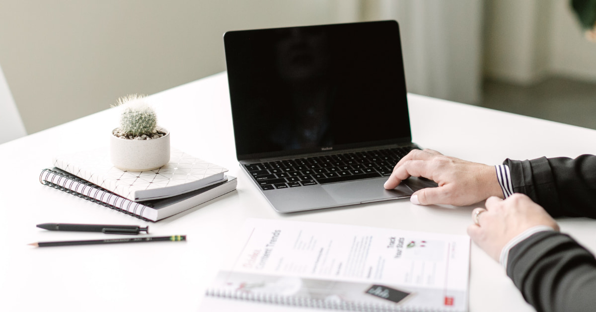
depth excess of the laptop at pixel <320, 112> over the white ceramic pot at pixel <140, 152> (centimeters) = 16.7
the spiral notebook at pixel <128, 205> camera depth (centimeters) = 105.3
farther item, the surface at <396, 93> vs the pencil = surface at <396, 93>
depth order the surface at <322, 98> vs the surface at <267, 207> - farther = surface at <322, 98>
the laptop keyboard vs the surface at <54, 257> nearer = surface at <54, 257>
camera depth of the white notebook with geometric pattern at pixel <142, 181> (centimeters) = 107.1
